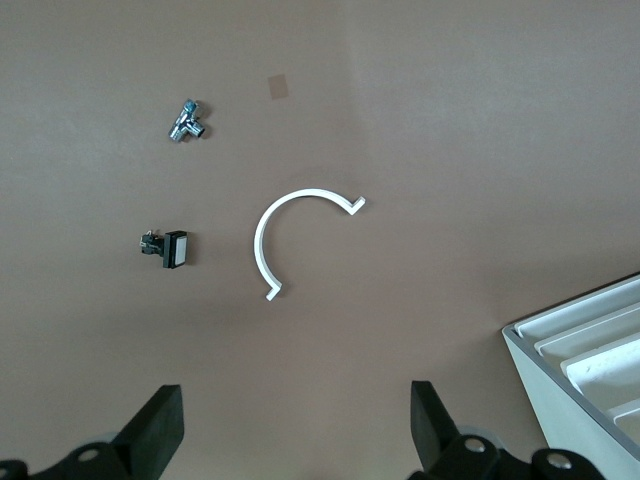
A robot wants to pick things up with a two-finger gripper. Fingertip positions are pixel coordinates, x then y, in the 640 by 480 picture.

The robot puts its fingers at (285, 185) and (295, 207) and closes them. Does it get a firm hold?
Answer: Yes

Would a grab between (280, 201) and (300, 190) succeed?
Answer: No

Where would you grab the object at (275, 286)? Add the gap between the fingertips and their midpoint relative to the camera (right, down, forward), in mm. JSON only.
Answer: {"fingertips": [[265, 201], [281, 216]], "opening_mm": 30, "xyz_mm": [-70, -50, 548]}

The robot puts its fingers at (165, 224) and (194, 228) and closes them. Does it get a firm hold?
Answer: No

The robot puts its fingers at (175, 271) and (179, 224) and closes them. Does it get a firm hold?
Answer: Yes

